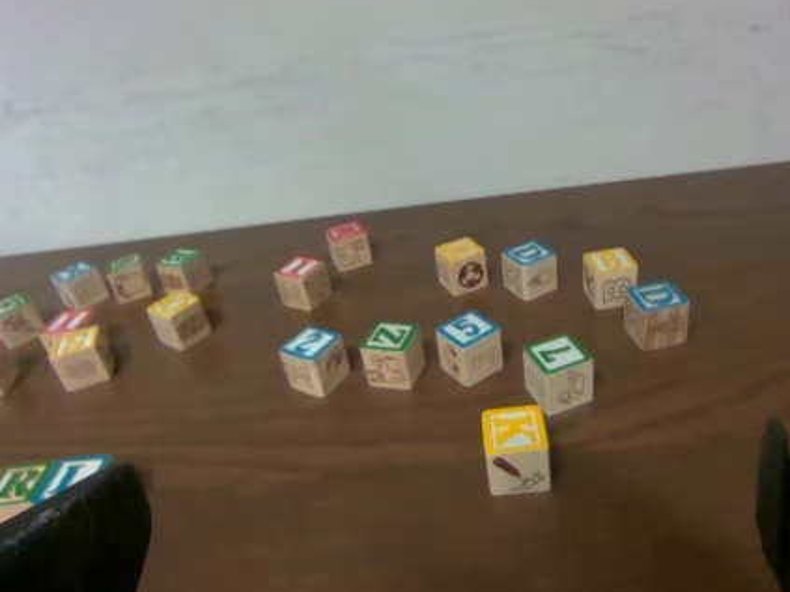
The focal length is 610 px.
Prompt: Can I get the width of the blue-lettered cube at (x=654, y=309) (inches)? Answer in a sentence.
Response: A grasp on the blue-lettered cube at (x=654, y=309) requires a jaw opening of about 1.5 inches.

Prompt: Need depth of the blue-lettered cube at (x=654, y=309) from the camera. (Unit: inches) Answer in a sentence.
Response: The distance from the camera to the blue-lettered cube at (x=654, y=309) is 14.5 inches.

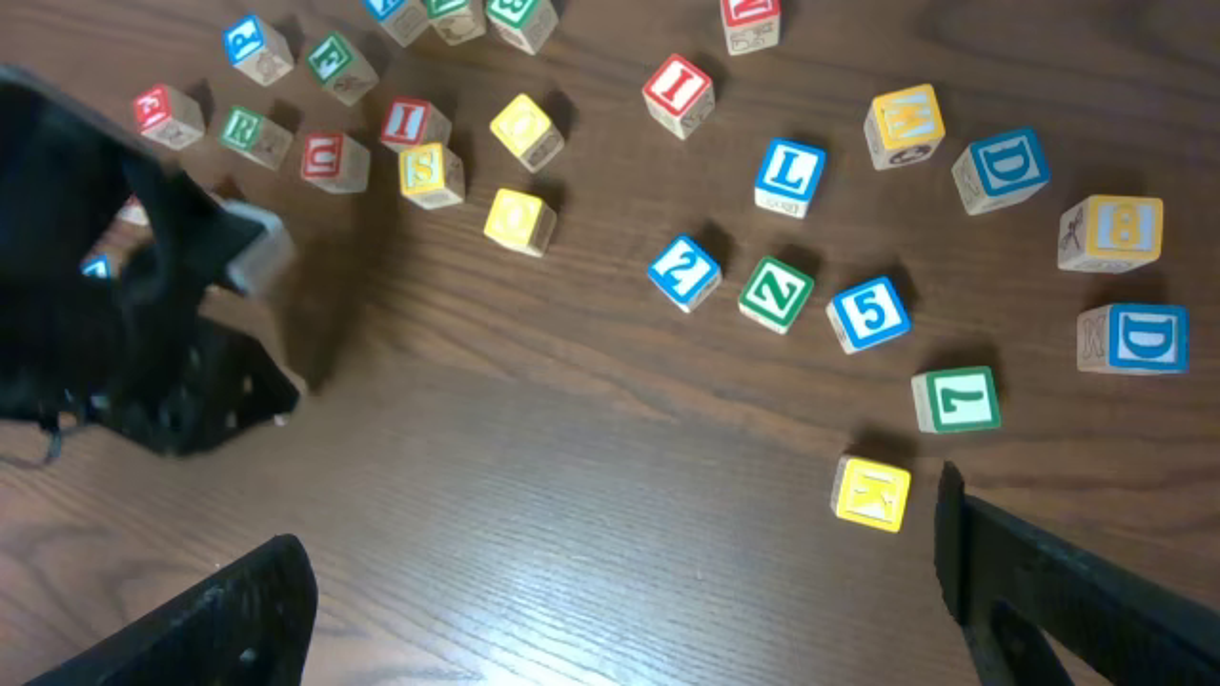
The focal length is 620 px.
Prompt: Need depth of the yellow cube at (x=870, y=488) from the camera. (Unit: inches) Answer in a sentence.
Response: The distance from the camera to the yellow cube at (x=870, y=488) is 12.0 inches.

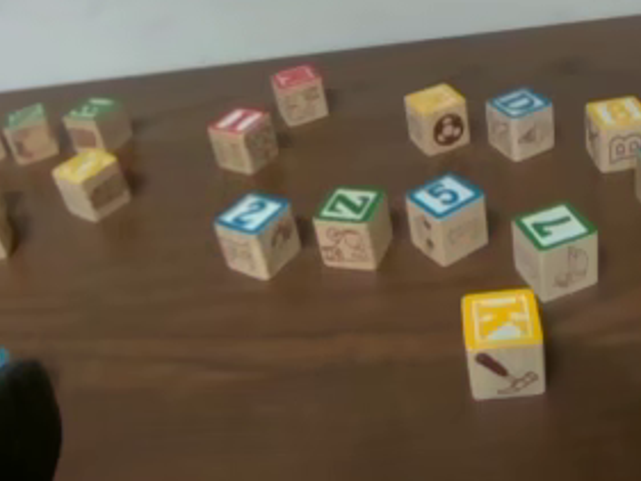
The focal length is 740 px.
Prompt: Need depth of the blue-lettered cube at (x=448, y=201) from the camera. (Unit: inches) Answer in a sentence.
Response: The distance from the camera to the blue-lettered cube at (x=448, y=201) is 14.5 inches.

